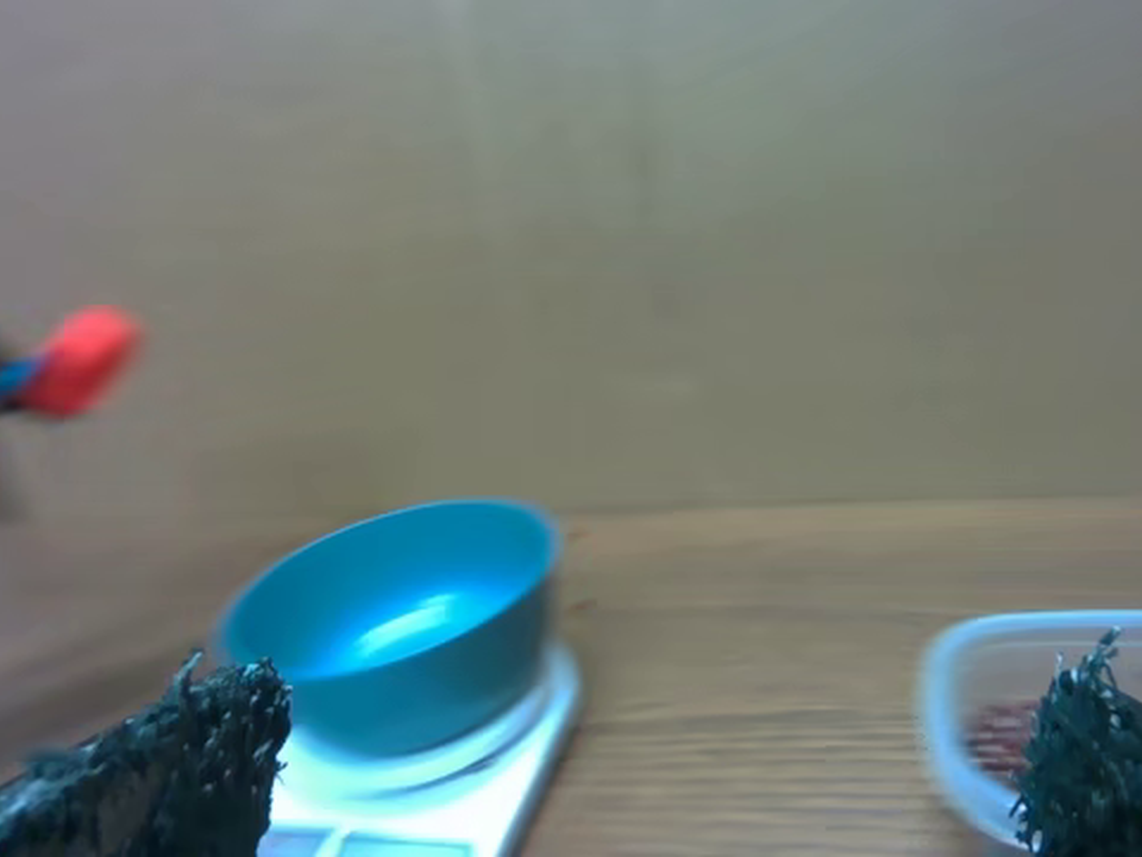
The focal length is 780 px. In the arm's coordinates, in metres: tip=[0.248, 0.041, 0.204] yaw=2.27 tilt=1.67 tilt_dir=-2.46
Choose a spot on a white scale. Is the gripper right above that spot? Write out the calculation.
White scale: at (443, 801)
Spot straight below the gripper: below the picture
Gap right in the picture ≈ -0.133 m
Gap up in the picture ≈ 0.196 m
Picture right, in the arm's axes = (cos(yaw), sin(yaw)) = (cos(2.27), sin(2.27)) = (-0.644, 0.765)
Picture up, in the arm's axes = (-sin(yaw), cos(yaw)) = (-0.765, -0.644)
Move = gap right × picture right + gap up × picture up = -0.133 × (-0.644, 0.765) + 0.196 × (-0.765, -0.644) = (-0.064, -0.228) m
Target = tip + move = (0.248, 0.041) + (-0.064, -0.228) = (0.184, -0.187) m
Distance to move = √((-0.064)² + (-0.228)²) = 0.237 m
Lined up (within 0.02 m)? 0.237 ≥ 0.02, so no
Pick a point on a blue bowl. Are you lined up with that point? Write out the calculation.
Blue bowl: at (396, 617)
Spot straight below the gripper: below the picture
Gap right in the picture ≈ -0.192 m
Gap up in the picture ≈ 0.321 m
Picture right, in the arm's axes = (cos(yaw), sin(yaw)) = (cos(2.27), sin(2.27)) = (-0.644, 0.765)
Picture up, in the arm's axes = (-sin(yaw), cos(yaw)) = (-0.765, -0.644)
Move = gap right × picture right + gap up × picture up = -0.192 × (-0.644, 0.765) + 0.321 × (-0.765, -0.644) = (-0.122, -0.354) m
Target = tip + move = (0.248, 0.041) + (-0.122, -0.354) = (0.126, -0.313) m
Distance to move = √((-0.122)² + (-0.354)²) = 0.374 m
Lined up (within 0.02 m)? 0.374 ≥ 0.02, so no
